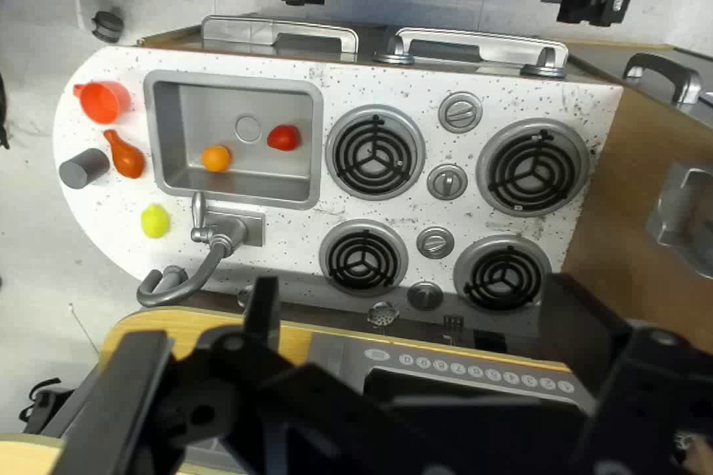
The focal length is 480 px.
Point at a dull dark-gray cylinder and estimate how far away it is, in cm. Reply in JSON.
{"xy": [85, 167], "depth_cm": 67.8}
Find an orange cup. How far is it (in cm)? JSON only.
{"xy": [103, 96], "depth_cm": 64.4}
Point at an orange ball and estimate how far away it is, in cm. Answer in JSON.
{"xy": [214, 156], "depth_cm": 72.6}
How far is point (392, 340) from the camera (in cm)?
57.2
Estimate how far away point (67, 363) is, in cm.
181.7
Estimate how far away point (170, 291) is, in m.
0.658
